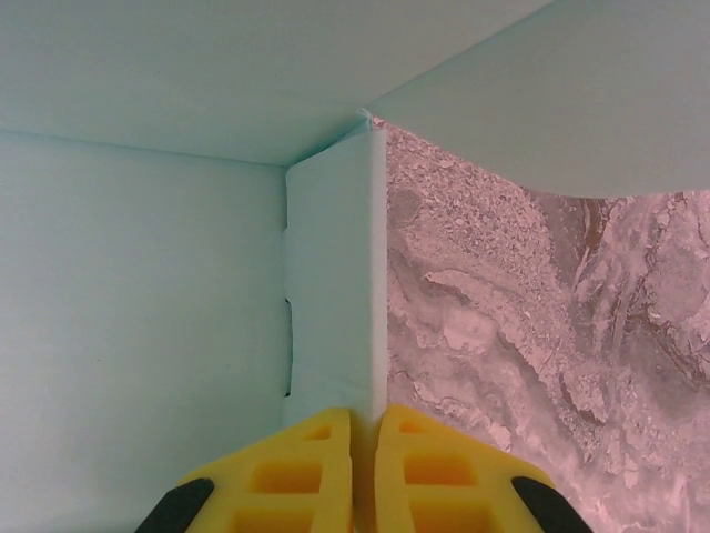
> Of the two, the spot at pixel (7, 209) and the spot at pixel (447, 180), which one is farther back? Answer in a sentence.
Of the two, the spot at pixel (7, 209) and the spot at pixel (447, 180), the farther is the spot at pixel (447, 180).
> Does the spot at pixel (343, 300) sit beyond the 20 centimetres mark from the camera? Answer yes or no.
no
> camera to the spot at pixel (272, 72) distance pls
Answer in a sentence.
As far as I can tell, the spot at pixel (272, 72) is 6.8 centimetres from the camera.
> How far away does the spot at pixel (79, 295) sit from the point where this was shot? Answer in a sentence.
The distance between the lens and the spot at pixel (79, 295) is 9.3 centimetres.
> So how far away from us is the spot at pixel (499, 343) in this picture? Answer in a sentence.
Along the camera's viewing axis, the spot at pixel (499, 343) is 16.1 centimetres out.
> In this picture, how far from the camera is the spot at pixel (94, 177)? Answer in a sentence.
As far as I can tell, the spot at pixel (94, 177) is 9.4 centimetres from the camera.
